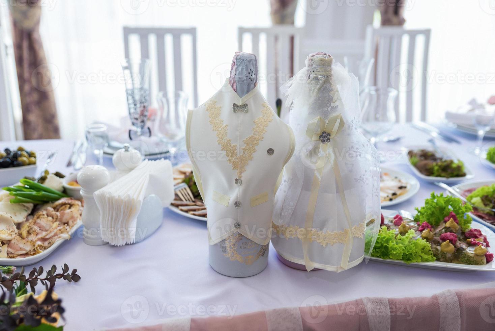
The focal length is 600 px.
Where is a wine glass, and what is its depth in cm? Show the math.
Pixel: (137, 92)
Endpoints: (135, 59), (139, 135)
Size in the image = √((139 − 135)² + (135 − 59)²) = 76 px
True size ≈ 17.0 cm
Distance = focal length × true size / size in the image = 600 × 17.0 / 76 = 134.2 cm
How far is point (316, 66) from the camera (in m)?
0.926
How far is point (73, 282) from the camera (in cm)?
95.2
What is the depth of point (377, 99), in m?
1.369
